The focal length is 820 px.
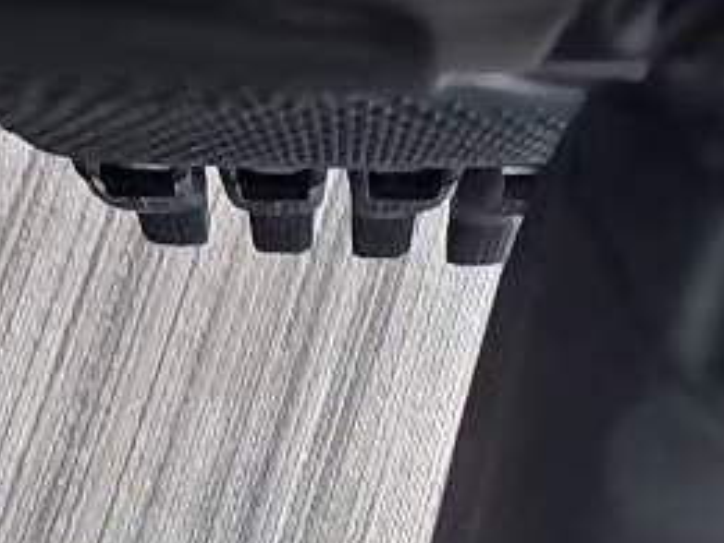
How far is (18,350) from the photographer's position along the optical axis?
0.560 metres

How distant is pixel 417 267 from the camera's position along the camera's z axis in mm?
690

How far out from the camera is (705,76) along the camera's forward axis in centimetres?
4.9

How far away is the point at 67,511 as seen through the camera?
55.8 cm

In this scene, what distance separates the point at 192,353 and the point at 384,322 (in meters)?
0.159

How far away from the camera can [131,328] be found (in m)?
0.592

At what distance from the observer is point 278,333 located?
0.635 metres

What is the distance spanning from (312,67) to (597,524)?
33 mm

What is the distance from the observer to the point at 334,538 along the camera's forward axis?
632 millimetres

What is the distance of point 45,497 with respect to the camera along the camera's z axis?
0.554 m

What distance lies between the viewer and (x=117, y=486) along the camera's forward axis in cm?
57.3

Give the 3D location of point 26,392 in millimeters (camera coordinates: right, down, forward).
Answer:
(-231, 83, 558)

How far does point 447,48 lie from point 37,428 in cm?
56.9

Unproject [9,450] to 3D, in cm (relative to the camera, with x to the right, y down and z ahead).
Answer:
(-24.1, 12.2, 54.9)

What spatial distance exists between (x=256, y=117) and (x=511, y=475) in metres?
0.032

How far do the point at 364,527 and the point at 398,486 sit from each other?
0.044 m

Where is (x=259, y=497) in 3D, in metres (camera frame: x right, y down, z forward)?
(-0.080, 0.173, 0.613)

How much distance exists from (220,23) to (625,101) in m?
0.025
